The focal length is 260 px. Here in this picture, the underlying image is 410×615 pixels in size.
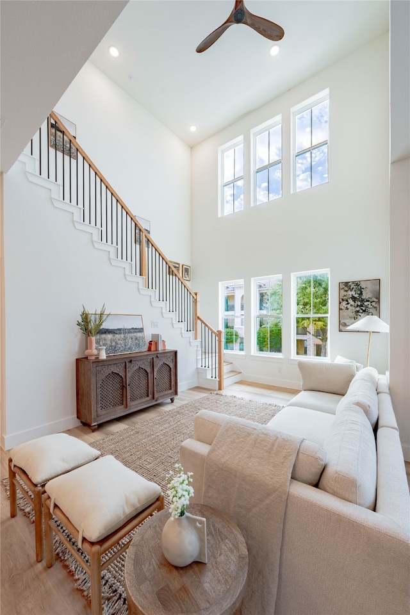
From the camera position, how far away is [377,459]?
4.46 feet

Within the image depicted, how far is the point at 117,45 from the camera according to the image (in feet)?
15.1

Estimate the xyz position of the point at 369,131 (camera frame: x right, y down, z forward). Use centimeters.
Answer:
(282, -303, 452)

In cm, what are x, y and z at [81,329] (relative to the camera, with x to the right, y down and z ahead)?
(-166, 30, 353)

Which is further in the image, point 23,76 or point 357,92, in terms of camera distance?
point 357,92

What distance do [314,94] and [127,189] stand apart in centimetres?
421

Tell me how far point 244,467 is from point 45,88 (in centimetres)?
260

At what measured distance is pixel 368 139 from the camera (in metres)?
4.53

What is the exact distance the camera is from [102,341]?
12.1 ft

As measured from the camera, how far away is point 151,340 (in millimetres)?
4363

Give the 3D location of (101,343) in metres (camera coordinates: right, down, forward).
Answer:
(-1.45, 0.50, 3.68)

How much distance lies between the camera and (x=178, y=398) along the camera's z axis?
4629 millimetres

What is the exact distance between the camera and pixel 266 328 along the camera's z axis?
5.93 metres

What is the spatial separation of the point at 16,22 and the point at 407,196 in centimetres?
339

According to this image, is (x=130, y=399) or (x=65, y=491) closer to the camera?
(x=65, y=491)

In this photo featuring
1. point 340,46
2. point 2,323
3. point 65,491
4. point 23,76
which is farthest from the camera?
point 340,46

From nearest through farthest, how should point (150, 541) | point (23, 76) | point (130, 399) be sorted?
point (150, 541) → point (23, 76) → point (130, 399)

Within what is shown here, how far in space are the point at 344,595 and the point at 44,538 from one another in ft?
5.27

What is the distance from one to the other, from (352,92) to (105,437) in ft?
22.3

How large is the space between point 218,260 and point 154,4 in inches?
177

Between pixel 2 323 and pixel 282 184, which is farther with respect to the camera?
pixel 282 184

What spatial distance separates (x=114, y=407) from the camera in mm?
3525

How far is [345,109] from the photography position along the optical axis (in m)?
4.78
